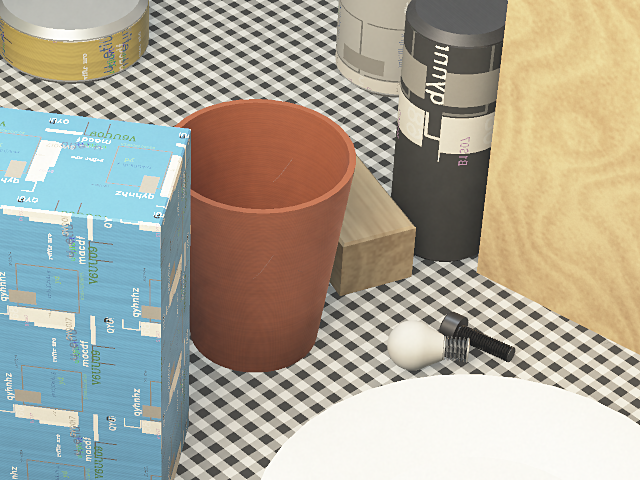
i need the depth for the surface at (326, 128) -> 97.2 centimeters
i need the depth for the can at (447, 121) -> 100.2 centimeters
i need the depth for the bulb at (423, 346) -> 98.1 centimeters
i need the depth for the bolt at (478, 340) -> 99.9 centimeters
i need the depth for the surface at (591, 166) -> 97.3 centimeters
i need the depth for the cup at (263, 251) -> 93.2 centimeters
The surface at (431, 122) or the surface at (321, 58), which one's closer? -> The surface at (431, 122)
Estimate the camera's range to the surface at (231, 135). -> 98.6 centimeters
